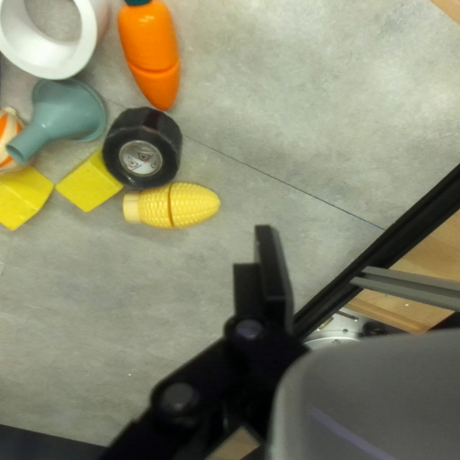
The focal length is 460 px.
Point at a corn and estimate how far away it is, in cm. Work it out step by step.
Pixel: (172, 205)
Edge pixels: (122, 207), (220, 203)
Size in the image = sqrt((220 - 122)^2 + (207 - 203)^2) = 98 px
Actual size: about 8.0 cm
Distance from the camera = focal length * actual size / size in the image = 460 * 8.0 / 98 = 37.6 cm
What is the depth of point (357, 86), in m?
0.323
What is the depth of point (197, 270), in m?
0.461
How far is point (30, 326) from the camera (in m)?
0.535
